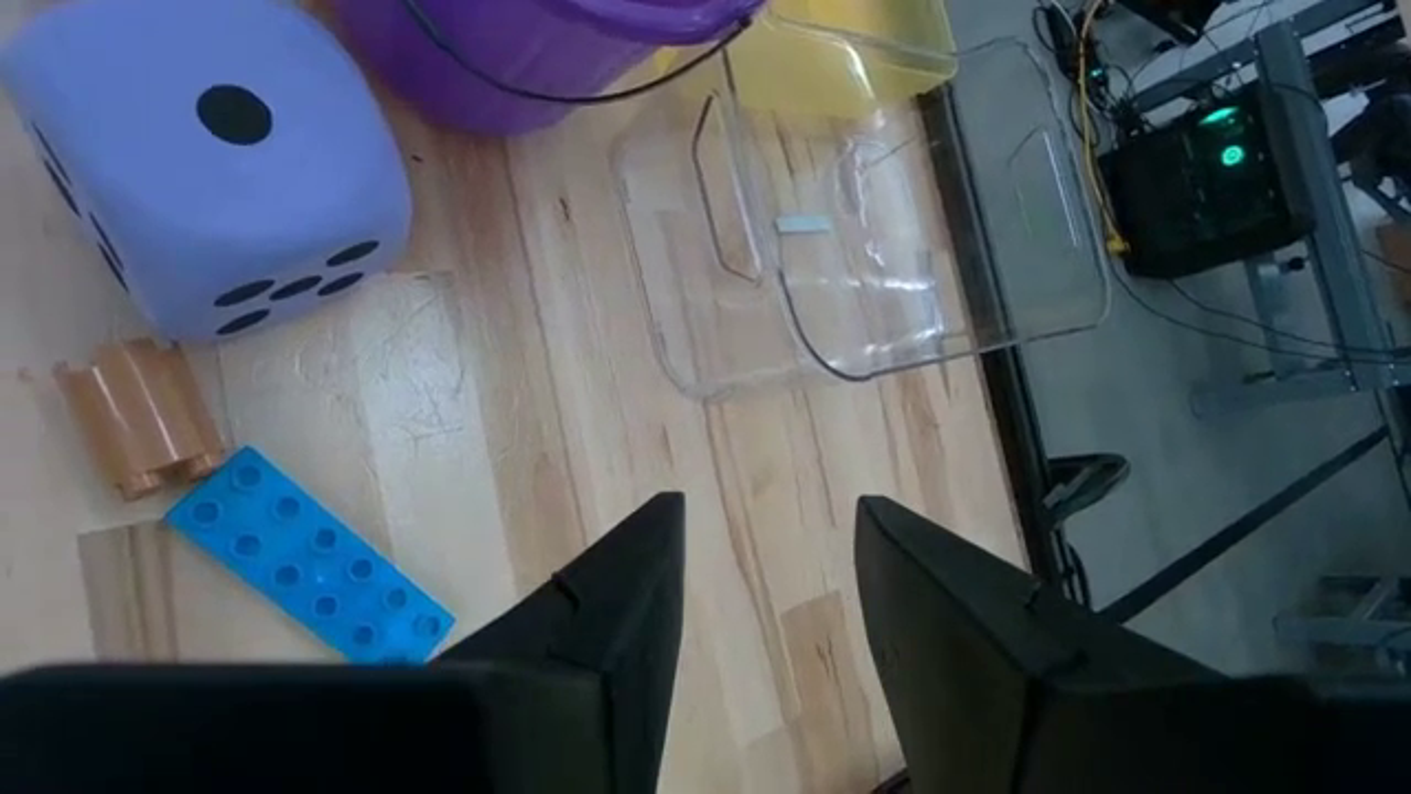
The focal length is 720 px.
The maximum extent of the small brown cylinder is roughly 4.5 cm.
Between the small brown cylinder and the studded blue brick, the greater distance from the camera belongs to the studded blue brick.
The camera is separated from the purple die by 18.7 cm.
The segment joining the studded blue brick at [309, 550] and the purple die at [210, 153] has a length of 13.0 cm.
